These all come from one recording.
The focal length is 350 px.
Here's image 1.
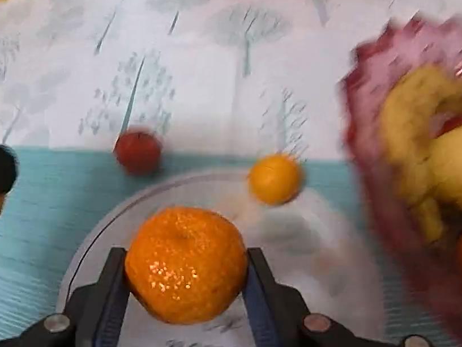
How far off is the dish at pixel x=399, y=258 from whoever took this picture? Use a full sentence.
In this image, the depth of the dish at pixel x=399, y=258 is roughly 12.5 centimetres.

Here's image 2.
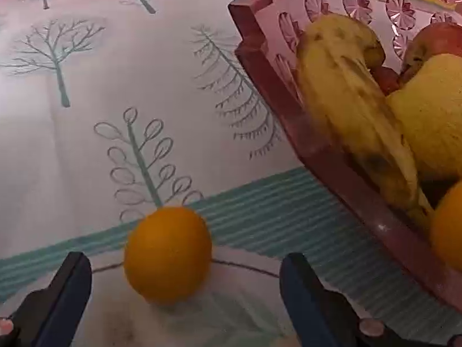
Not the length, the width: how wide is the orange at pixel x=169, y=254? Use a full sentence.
Edge to edge, the orange at pixel x=169, y=254 spans 3.1 centimetres.

